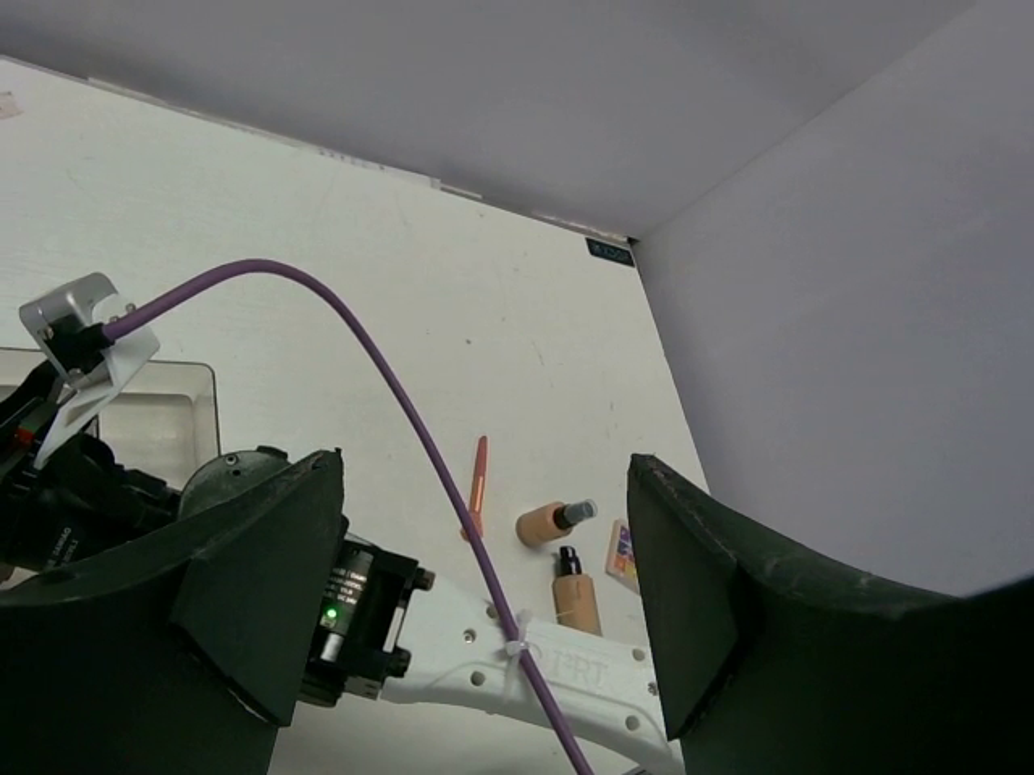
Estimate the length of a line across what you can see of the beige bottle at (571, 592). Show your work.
Actual span ~ 4.2 cm
Edges: (553, 595), (593, 589)
Span in the image = sqrt((593 - 553)**2 + (595 - 589)**2) = 40 px
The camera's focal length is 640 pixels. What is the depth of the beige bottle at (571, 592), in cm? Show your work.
Depth = focal length * actual span / span in the image = 640 * 4.2 / 40 = 67.2 cm
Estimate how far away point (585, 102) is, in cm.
76.6
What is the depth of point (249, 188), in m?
0.636
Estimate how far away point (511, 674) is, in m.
0.330
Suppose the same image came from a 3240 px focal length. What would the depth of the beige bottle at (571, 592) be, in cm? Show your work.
Depth = focal length * actual span / span in the image = 3240 * 4.2 / 40 = 340.2 cm
